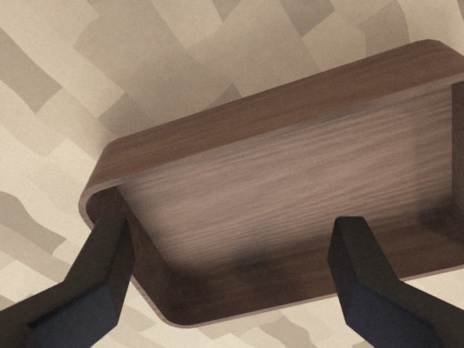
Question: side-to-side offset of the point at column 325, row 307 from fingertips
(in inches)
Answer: Around 2.1 in to the right.

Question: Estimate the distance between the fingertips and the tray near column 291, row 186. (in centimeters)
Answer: My estimate: 5.6 cm.

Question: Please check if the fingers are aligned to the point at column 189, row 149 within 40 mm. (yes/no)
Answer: yes

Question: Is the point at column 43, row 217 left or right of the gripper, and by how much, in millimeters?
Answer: That's 84 mm to the left.

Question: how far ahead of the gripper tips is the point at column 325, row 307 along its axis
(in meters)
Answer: 0.053 m ahead.

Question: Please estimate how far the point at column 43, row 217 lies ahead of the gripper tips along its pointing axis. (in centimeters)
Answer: About 4.9 cm along the axis.

